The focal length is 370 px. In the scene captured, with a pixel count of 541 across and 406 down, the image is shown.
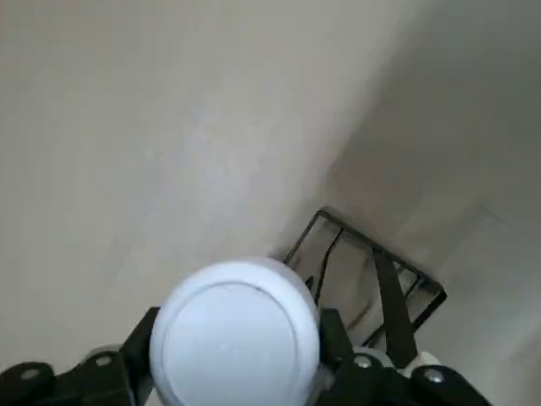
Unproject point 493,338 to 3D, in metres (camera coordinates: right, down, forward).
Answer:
(0.199, 0.121, 0.329)

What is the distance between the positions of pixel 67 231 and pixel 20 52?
18.0 centimetres

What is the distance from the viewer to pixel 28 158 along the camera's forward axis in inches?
14.60

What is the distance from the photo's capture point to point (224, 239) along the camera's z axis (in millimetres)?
353

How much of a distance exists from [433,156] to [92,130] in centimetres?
31.1

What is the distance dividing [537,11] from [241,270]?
11.84 inches

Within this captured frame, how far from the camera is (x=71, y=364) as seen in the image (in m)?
0.419

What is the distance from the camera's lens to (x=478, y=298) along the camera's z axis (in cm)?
32.4

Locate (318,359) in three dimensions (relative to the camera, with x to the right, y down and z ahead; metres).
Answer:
(0.016, 0.053, 0.125)

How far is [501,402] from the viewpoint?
1.118 feet

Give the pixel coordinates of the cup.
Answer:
(235, 339)

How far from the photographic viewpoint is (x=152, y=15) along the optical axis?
1.048ft

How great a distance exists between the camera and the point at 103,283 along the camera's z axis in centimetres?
38.8

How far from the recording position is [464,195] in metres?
0.308

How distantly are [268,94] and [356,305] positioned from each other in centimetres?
20.8

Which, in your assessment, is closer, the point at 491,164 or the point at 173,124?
the point at 491,164

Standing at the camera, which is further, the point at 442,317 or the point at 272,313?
the point at 442,317

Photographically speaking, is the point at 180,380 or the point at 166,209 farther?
the point at 166,209
